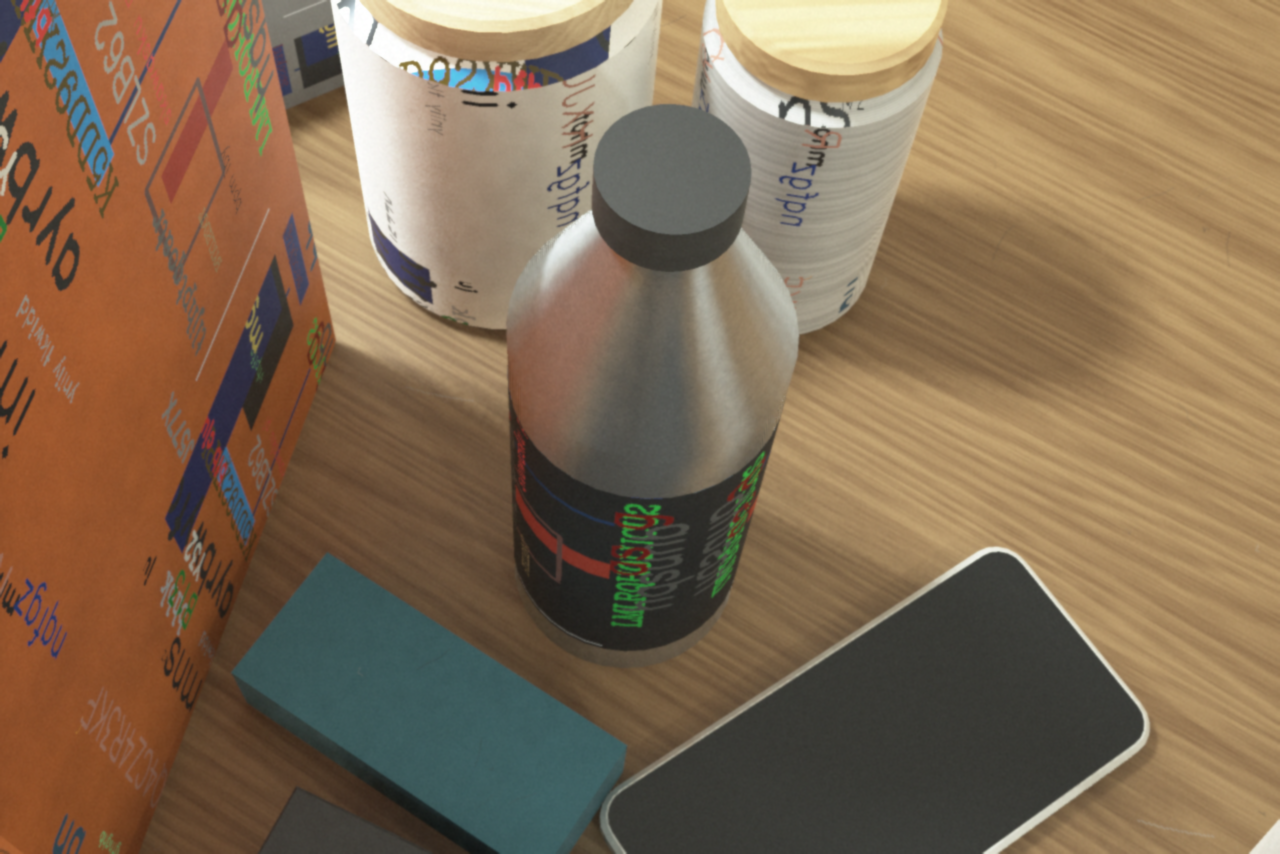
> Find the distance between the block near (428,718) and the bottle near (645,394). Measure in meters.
0.140 metres
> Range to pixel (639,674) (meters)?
0.475 metres
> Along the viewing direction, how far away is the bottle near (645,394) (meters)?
0.342 metres
